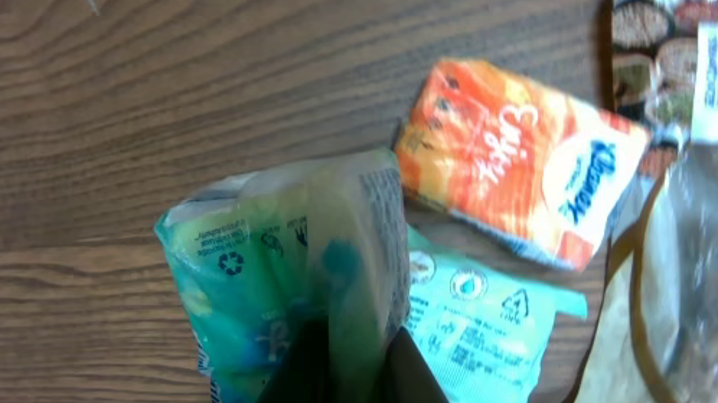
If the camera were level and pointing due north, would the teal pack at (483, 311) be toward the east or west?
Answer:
East
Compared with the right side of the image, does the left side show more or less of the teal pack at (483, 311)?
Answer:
Less
